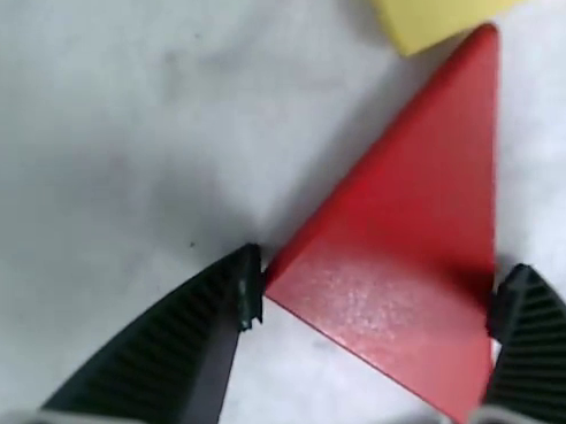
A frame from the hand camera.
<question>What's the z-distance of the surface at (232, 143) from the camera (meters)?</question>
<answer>The depth is 0.12 meters.</answer>
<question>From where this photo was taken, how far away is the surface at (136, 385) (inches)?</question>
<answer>I'd say 4 inches.</answer>
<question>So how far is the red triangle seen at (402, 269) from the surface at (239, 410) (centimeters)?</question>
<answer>Somewhere around 7 centimeters.</answer>
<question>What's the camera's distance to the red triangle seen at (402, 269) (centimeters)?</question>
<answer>Roughly 13 centimeters from the viewpoint.</answer>
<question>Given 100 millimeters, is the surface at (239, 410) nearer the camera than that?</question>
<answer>nope</answer>
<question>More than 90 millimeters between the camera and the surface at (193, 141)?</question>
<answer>yep</answer>
